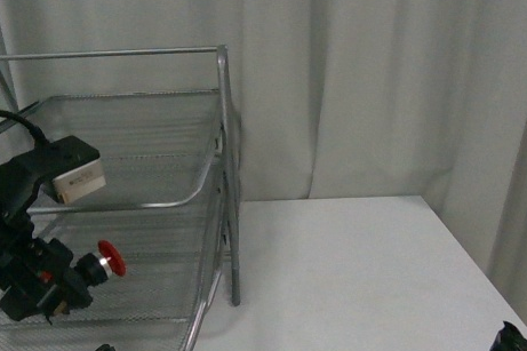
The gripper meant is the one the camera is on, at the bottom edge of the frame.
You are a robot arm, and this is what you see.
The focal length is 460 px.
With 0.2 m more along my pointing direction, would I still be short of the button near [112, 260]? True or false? true
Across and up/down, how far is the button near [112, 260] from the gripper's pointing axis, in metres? 0.128 m left and 0.143 m down
